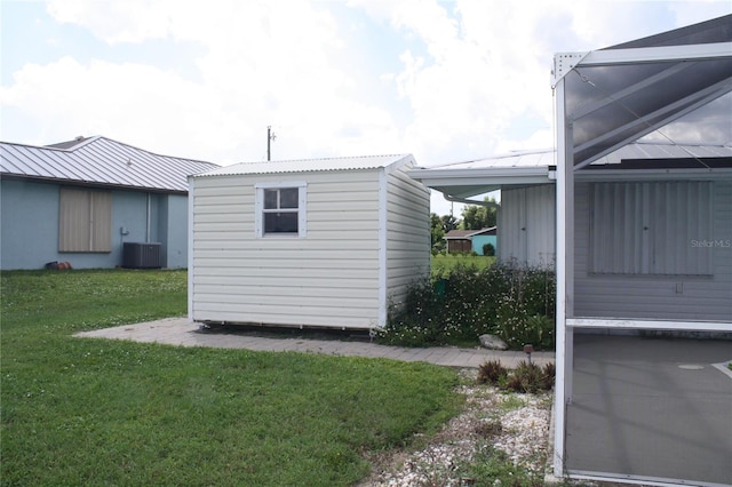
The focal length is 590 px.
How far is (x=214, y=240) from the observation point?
942 centimetres

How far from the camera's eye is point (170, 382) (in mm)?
5656

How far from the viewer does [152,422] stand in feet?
14.7

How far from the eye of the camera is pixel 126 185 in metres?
19.2

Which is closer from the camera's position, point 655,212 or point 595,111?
point 595,111

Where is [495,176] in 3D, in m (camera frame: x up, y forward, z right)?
(0.94, 8.36, 1.83)

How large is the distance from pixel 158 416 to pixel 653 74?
14.4 ft

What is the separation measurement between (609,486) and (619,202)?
228 inches

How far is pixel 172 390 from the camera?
5.37 m

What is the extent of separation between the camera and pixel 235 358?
6.73 m

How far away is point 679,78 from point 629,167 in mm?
3839

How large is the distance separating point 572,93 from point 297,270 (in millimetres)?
5545

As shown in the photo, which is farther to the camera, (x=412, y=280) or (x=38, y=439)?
(x=412, y=280)

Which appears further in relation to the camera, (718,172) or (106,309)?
(106,309)

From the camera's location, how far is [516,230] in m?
9.17

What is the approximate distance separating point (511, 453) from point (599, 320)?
3.94 ft

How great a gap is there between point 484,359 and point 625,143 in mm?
2898

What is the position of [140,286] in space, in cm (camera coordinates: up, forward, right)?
(-111, 1531, -584)

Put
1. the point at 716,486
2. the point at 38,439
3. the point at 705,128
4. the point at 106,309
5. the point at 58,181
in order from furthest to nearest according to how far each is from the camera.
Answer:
the point at 58,181 > the point at 106,309 > the point at 705,128 > the point at 38,439 > the point at 716,486

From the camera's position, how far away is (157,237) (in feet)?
68.4

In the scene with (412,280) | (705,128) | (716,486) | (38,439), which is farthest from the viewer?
(412,280)

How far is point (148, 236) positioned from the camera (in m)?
20.5

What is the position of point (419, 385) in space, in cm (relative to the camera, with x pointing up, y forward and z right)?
(-135, 560, 50)
